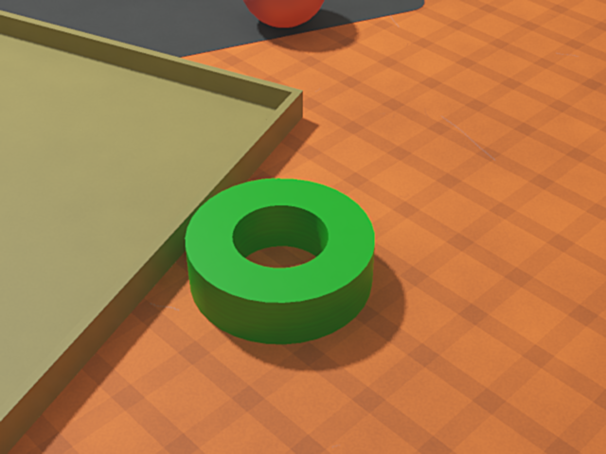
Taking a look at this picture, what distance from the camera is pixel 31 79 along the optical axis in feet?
1.34

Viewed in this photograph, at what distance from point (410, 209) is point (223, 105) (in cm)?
9.9

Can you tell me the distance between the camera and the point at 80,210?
34.0 centimetres

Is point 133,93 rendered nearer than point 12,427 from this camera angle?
No

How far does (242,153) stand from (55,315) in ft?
0.31

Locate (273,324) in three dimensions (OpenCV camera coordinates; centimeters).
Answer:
(-0.9, 3.1, 28.9)

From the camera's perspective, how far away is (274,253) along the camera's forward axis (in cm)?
32.7

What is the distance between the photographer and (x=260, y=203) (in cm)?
31.9

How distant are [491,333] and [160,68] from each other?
0.645 ft

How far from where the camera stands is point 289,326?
28.9cm

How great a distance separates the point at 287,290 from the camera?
286mm

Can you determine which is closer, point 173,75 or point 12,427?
point 12,427

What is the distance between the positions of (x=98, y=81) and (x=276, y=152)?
9.3cm

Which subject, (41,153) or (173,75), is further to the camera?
(173,75)

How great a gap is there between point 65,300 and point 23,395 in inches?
1.95

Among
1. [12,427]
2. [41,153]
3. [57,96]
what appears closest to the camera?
[12,427]

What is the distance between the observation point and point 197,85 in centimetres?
40.5

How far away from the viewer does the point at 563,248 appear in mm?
330

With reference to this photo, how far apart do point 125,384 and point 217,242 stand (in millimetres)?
55

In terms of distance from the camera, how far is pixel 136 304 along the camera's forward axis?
306mm

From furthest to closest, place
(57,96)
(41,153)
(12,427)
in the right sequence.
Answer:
(57,96), (41,153), (12,427)

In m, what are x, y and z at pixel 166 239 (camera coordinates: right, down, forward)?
(-0.046, 0.004, 0.312)

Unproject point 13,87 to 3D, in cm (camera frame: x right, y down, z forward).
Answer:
(-12.7, -6.1, 40.5)
